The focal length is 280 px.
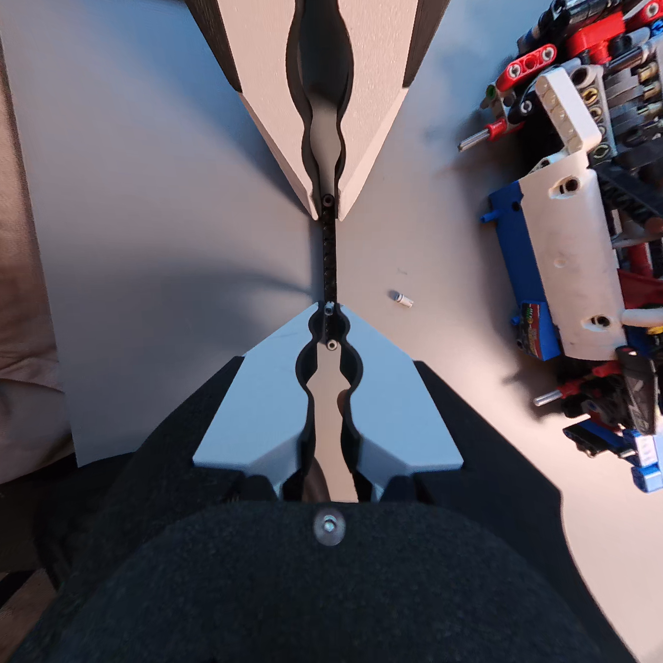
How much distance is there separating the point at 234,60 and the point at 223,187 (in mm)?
66

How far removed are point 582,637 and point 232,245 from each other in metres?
0.180

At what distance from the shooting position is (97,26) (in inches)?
5.51

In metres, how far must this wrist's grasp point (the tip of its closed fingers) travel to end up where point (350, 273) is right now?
0.028

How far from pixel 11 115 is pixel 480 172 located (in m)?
0.257

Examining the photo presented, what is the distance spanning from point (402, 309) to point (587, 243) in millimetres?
89

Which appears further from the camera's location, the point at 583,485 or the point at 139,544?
the point at 583,485

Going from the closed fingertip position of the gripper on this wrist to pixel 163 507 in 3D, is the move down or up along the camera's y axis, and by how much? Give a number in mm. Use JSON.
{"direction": "down", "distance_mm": 50}

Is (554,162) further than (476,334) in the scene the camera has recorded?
No

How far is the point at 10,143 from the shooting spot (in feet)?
0.491

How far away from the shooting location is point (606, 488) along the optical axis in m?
0.202

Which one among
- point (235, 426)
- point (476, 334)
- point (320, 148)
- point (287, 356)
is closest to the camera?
point (235, 426)

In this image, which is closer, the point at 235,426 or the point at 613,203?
the point at 235,426

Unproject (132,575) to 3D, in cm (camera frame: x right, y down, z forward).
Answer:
(-3.1, 3.8, 4.4)

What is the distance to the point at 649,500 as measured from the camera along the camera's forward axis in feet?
0.672

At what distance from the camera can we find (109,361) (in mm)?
171

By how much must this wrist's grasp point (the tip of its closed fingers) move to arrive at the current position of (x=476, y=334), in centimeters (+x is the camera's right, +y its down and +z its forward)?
(9.3, 1.7, 2.5)

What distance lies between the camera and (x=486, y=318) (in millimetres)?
176

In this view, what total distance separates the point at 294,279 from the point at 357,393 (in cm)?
10.3

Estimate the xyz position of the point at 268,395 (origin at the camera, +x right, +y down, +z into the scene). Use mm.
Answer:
(-18, 19, 81)

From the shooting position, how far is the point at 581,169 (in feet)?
0.381

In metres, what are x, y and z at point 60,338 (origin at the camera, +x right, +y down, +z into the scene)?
(-0.163, 0.004, 0.168)

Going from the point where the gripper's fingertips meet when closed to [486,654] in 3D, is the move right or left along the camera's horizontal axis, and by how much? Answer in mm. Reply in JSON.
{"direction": "right", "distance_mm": 21}

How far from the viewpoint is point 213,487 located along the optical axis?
59 mm

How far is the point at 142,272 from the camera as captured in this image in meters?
0.163

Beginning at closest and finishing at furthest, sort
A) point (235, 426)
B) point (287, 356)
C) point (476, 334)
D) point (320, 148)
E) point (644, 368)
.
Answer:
point (235, 426)
point (287, 356)
point (644, 368)
point (320, 148)
point (476, 334)

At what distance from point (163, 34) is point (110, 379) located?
191 millimetres
